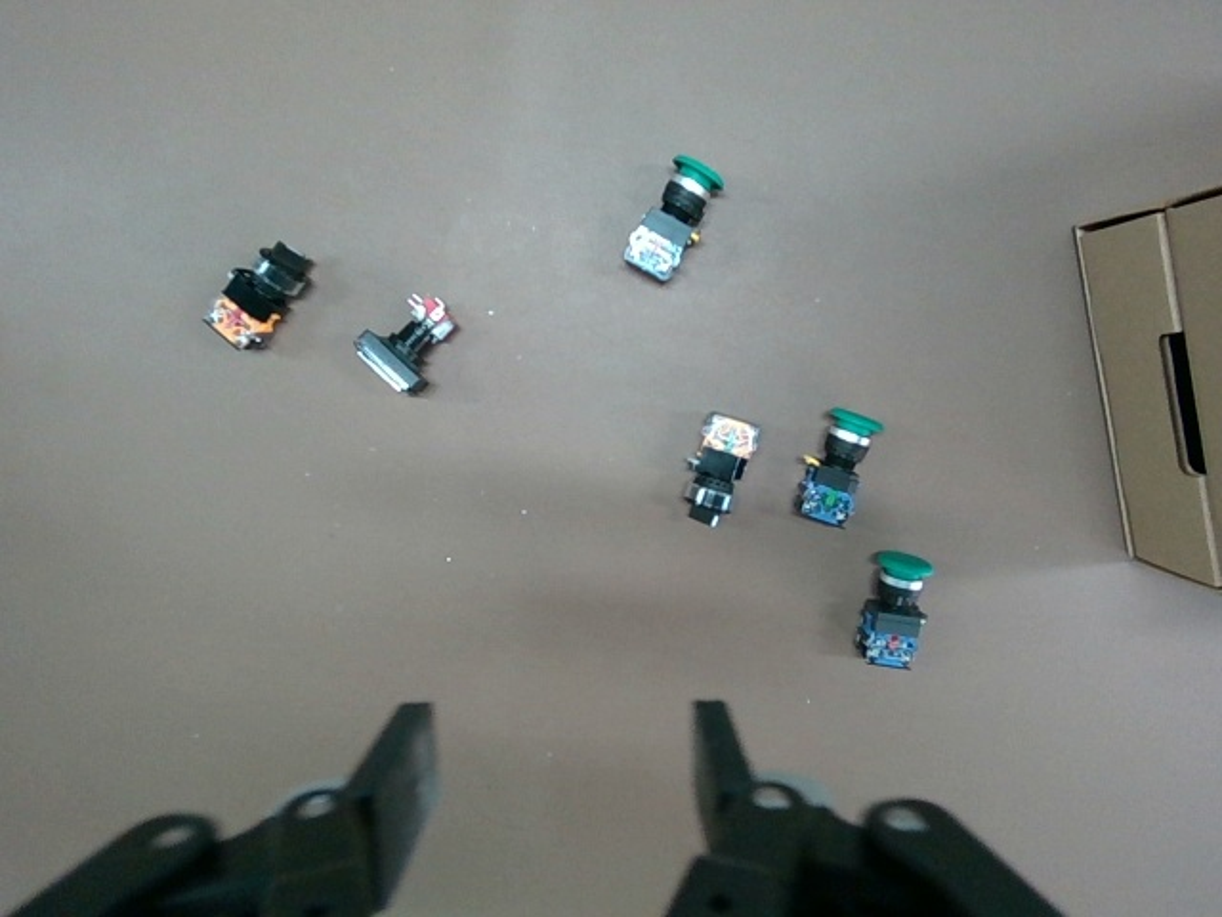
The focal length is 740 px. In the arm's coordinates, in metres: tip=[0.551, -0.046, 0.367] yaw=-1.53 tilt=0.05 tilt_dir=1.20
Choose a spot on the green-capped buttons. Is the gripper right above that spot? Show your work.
Green-capped buttons: pixel (894, 606)
Spot straight below the gripper: (621, 494)
Gap right in the image ~ 0.192 m
Gap up in the image ~ -0.080 m
Image right, in the arm's axes = (cos(yaw), sin(yaw)) = (cos(-1.53), sin(-1.53)) = (0.041, -0.999)
Image up, in the arm's axes = (-sin(yaw), cos(yaw)) = (0.999, 0.041)
Move = gap right * image right + gap up * image up = 0.192 * (0.041, -0.999) + (-0.080) * (0.999, 0.041) = (-0.072, -0.195) m
Goal = tip + move = (0.551, -0.046) + (-0.072, -0.195) = (0.479, -0.241) m
Distance to move = sqrt((-0.072)**2 + (-0.195)**2) = 0.208 m
Lined up (within 0.02 m)? 0.208 >= 0.02, so no
